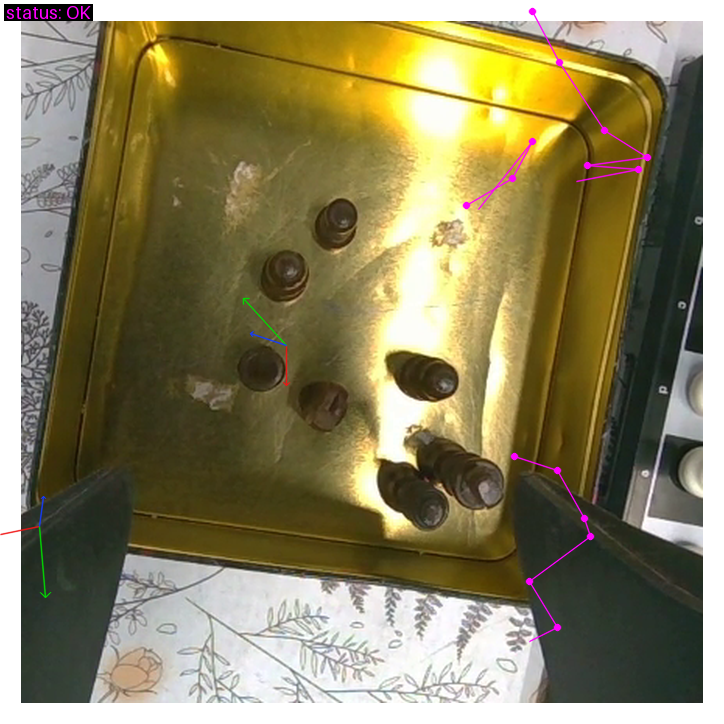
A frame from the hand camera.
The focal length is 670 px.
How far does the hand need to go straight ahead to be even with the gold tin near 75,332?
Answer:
Around 6.1 cm
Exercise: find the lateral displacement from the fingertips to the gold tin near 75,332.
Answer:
7.4 cm to the left
